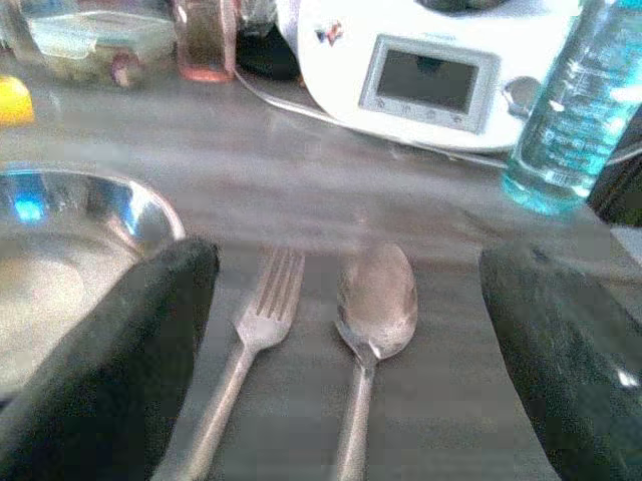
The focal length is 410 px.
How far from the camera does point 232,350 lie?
0.174 metres

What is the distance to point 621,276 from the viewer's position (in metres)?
0.274

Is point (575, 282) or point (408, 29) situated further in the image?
point (408, 29)

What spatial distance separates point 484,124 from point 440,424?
29.8 cm

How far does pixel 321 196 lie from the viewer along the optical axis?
0.303 m

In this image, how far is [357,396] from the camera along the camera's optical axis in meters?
0.165

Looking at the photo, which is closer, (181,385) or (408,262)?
(181,385)

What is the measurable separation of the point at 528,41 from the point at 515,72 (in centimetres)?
3.4

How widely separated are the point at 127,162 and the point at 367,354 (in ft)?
0.760

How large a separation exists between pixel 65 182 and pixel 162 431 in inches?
7.62

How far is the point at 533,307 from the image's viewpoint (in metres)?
0.074

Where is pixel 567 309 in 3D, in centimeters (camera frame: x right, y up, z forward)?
(4.1, -1.2, 6.6)

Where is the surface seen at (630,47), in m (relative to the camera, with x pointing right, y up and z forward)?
(0.198, 0.119, 0.256)

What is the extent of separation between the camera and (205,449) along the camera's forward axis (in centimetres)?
13.8

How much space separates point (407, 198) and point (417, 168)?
0.208 feet

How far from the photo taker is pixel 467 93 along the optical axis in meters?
0.380

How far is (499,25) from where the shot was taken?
38.7 centimetres

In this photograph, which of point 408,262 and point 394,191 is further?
point 394,191

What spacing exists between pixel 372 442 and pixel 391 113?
31.1 cm

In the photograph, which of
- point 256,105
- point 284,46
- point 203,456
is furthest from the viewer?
point 284,46

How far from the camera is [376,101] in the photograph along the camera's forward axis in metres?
0.392

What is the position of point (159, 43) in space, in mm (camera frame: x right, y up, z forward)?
(-184, 221, 466)

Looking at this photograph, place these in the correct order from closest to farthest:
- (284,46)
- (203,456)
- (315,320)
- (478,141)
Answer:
(203,456), (315,320), (478,141), (284,46)
